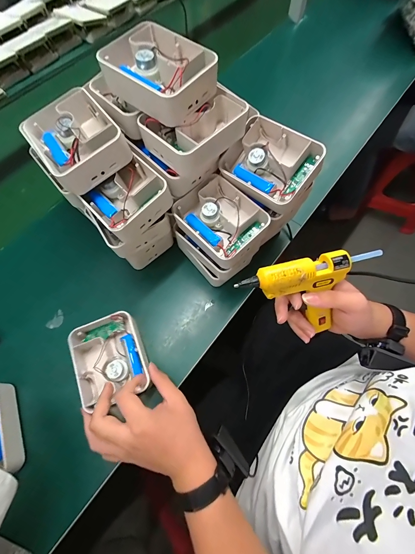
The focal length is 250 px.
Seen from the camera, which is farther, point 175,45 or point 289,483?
point 289,483

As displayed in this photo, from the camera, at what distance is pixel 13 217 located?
0.528 metres

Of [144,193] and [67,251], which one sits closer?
[144,193]

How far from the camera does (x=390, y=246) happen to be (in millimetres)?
1393

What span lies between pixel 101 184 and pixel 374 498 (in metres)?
0.463

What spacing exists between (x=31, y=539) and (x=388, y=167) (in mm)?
1475

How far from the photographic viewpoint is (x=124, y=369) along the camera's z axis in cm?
38.4

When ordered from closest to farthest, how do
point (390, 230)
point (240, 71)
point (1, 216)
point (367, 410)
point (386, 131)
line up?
point (367, 410) < point (1, 216) < point (386, 131) < point (240, 71) < point (390, 230)

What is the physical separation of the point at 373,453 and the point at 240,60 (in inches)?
54.86

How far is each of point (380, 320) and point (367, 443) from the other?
160mm

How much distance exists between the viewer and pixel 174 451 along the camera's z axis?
1.025 feet

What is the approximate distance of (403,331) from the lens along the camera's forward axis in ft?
1.139

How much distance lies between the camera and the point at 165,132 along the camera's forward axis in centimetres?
34.1

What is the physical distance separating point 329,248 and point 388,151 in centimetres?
63.4

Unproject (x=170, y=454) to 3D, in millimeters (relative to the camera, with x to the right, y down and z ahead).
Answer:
(-47, 221, 311)

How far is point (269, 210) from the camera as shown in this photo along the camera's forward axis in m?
0.390

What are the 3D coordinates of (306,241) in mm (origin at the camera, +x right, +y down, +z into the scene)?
(596, -216, 1503)

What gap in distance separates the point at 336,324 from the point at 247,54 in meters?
1.208

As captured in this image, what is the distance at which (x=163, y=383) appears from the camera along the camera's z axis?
368mm

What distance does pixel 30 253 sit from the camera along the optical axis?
21.01 inches

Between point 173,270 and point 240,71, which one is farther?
point 240,71

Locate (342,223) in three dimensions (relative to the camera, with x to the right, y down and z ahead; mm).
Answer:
(750, -296, 1386)

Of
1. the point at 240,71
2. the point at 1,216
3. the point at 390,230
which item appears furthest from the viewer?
the point at 390,230
